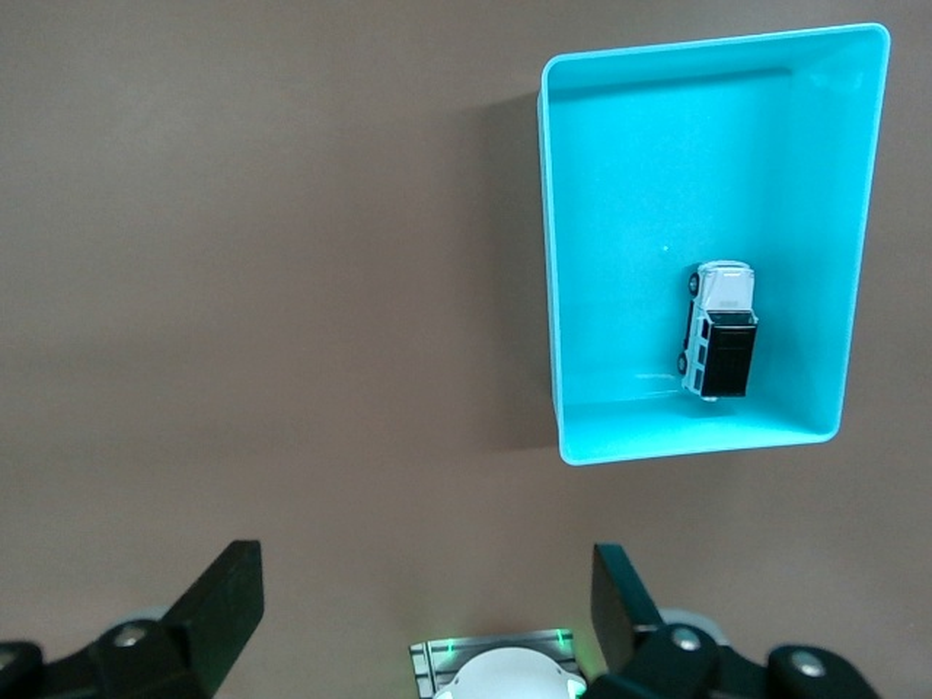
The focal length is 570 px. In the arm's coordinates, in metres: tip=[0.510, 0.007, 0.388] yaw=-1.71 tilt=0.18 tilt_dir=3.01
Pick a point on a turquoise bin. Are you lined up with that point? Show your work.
Turquoise bin: pixel (551, 262)
Spot straight below the gripper: (453, 295)
Gap right in the image ≈ 0.077 m
Gap up in the image ≈ 0.044 m
Image right, in the arm's axes = (cos(yaw), sin(yaw)) = (cos(-1.71), sin(-1.71)) = (-0.139, -0.990)
Image up, in the arm's axes = (-sin(yaw), cos(yaw)) = (0.990, -0.139)
Move = gap right × image right + gap up × image up = 0.077 × (-0.139, -0.990) + 0.044 × (0.990, -0.139) = (0.033, -0.082) m
New position = tip + move = (0.510, 0.007) + (0.033, -0.082) = (0.543, -0.075) m
Length of the move = √(0.033² + (-0.082)²) = 0.088 m
Lined up (within 0.02 m)? 0.088 ≥ 0.02, so no
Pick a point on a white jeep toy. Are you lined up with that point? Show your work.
White jeep toy: pixel (718, 332)
Spot straight below the gripper: (453, 295)
Gap right in the image ≈ 0.238 m
Gap up in the image ≈ -0.027 m
Image right, in the arm's axes = (cos(yaw), sin(yaw)) = (cos(-1.71), sin(-1.71)) = (-0.139, -0.990)
Image up, in the arm's axes = (-sin(yaw), cos(yaw)) = (0.990, -0.139)
Move = gap right × image right + gap up × image up = 0.238 × (-0.139, -0.990) + (-0.027) × (0.990, -0.139) = (-0.060, -0.232) m
New position = tip + move = (0.510, 0.007) + (-0.060, -0.232) = (0.450, -0.225) m
Length of the move = √((-0.060)² + (-0.232)²) = 0.240 m
Lined up (within 0.02 m)? 0.240 ≥ 0.02, so no
